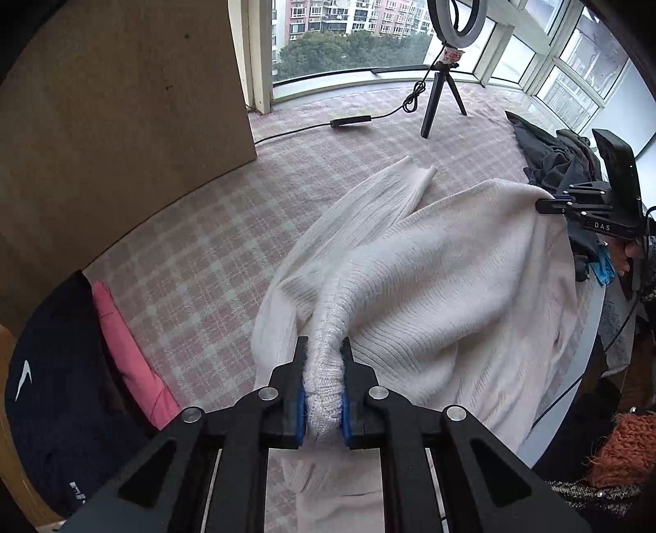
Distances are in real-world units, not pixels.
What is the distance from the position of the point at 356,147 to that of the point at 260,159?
0.156 meters

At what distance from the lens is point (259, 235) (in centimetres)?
29.7

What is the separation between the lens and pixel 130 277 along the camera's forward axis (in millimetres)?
260

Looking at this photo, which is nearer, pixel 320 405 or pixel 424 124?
pixel 320 405

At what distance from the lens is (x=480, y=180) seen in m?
0.381

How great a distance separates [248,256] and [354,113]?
0.352 m

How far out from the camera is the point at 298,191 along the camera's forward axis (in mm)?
326

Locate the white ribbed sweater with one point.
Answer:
(431, 279)

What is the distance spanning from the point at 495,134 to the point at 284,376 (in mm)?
734

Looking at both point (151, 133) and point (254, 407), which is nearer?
point (254, 407)

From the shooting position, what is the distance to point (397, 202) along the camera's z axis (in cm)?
32.6

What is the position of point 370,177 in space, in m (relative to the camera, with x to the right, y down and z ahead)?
(0.068, -0.145, 0.346)

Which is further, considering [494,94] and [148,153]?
[494,94]

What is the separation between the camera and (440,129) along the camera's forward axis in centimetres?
42.9

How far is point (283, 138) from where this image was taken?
1.203 feet

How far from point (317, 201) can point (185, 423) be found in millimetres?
302

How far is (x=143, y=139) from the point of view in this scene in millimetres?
207

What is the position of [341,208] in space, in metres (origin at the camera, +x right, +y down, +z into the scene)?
(0.022, -0.087, 0.315)
